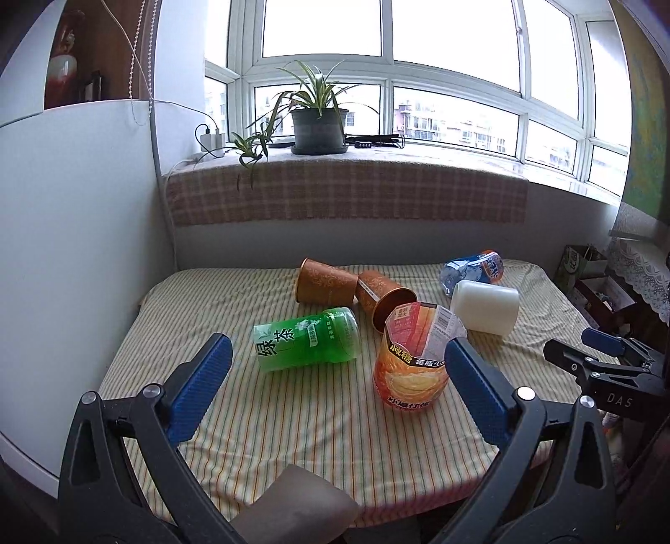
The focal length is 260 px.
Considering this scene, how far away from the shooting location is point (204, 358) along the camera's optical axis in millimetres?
85

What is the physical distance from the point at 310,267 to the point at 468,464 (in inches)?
12.83

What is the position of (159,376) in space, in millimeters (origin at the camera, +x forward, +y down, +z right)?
(257, 145, -232)

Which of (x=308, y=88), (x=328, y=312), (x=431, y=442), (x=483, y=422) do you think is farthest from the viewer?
(x=308, y=88)

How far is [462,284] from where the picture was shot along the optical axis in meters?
0.333

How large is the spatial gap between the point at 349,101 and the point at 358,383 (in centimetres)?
123.0

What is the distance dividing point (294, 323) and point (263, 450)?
5.80 inches

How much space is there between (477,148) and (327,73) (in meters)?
0.896

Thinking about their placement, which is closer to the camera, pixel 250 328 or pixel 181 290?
pixel 250 328

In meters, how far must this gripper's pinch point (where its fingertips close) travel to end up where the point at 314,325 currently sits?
0.153

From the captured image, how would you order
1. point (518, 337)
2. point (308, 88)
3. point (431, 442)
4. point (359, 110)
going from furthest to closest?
1. point (359, 110)
2. point (308, 88)
3. point (518, 337)
4. point (431, 442)

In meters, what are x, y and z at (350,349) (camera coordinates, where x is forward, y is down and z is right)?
(0.274, 0.092, 0.015)

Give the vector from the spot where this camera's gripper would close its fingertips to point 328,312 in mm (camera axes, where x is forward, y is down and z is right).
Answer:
(162, 18, -9)

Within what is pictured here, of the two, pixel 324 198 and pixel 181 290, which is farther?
pixel 324 198

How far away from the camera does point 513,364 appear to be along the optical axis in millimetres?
278

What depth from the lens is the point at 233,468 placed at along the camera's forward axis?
17.6cm

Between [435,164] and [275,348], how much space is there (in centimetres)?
48.9

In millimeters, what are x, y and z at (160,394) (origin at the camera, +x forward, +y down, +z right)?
(62, 42, -58)

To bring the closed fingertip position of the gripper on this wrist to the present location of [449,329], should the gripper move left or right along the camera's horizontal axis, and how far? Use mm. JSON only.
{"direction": "right", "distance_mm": 107}

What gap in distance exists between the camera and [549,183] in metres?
0.550

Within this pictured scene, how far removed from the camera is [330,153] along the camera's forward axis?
22.67 inches

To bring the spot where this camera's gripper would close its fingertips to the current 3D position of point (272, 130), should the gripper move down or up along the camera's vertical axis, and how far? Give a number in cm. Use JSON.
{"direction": "up", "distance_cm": 30.4}

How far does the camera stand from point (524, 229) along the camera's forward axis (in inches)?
23.23

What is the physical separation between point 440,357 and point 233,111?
1.244 metres

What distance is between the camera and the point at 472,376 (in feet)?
0.256

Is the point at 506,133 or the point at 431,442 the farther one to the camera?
the point at 506,133

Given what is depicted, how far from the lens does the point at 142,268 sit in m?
0.441
